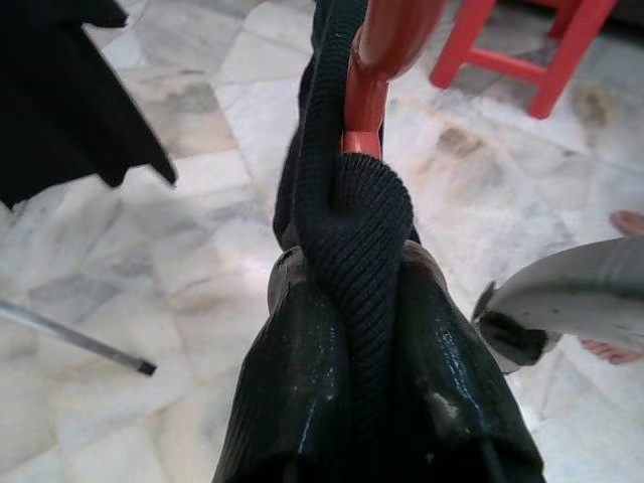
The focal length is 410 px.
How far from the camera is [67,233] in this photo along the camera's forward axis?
3.093ft

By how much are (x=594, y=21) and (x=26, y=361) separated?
147.1cm

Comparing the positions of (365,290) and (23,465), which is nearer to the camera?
(365,290)

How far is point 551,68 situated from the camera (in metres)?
1.074

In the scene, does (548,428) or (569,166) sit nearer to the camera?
(548,428)

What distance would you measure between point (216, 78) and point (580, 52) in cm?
95.0

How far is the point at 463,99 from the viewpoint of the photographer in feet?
3.697

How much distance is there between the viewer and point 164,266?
3.007ft

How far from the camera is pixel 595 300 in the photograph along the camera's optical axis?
298mm

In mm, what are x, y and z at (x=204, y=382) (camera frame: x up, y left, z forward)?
(-280, 240, 827)

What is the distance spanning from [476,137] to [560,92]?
11.14 inches

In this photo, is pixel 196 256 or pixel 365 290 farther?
pixel 196 256

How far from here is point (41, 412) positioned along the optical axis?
809 mm

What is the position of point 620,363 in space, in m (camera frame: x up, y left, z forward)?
(-0.261, -0.650, 0.890)

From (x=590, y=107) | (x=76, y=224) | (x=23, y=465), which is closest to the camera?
(x=23, y=465)

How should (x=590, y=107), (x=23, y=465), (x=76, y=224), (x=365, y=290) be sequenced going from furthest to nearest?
(x=590, y=107) → (x=76, y=224) → (x=23, y=465) → (x=365, y=290)

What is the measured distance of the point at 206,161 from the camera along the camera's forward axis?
3.366 feet

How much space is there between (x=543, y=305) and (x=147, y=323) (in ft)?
2.542

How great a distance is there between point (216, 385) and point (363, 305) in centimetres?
84.0

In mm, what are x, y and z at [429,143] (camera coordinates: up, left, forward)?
(263, -275, 1063)

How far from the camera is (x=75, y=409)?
809 millimetres

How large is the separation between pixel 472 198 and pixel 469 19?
43.9cm

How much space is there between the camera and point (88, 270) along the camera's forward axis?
90.9 centimetres
